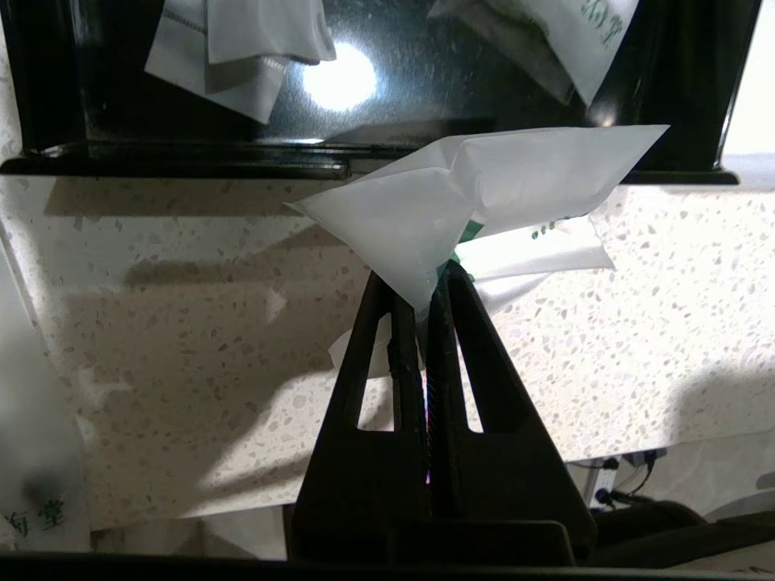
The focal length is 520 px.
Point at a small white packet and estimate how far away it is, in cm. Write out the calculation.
Pixel: (256, 27)
Endpoints: (207, 32), (328, 32)
Size in pixels = 328 − 207 = 121 px
Actual size ≈ 3.4 cm
Depth = focal length × actual size ÷ size in pixels = 520 × 3.4 ÷ 121 = 14.6 cm
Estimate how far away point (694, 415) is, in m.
0.263
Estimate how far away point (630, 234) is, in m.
0.225
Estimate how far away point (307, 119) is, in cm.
18.1
